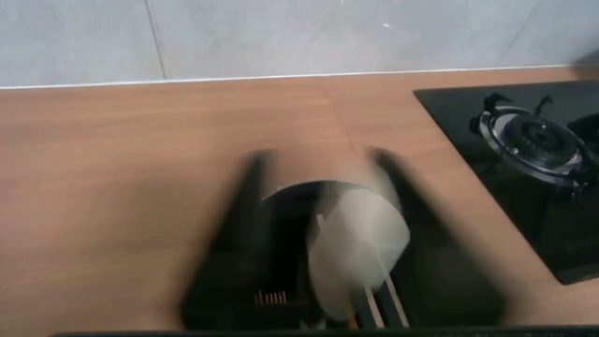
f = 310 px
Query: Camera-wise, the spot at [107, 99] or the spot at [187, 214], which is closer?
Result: Going with the spot at [187, 214].
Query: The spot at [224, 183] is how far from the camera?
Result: It's roughly 44 cm from the lens.
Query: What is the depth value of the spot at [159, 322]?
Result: Somewhere near 31 cm.
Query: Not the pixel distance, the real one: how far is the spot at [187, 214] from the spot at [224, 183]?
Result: About 7 cm, straight-line.
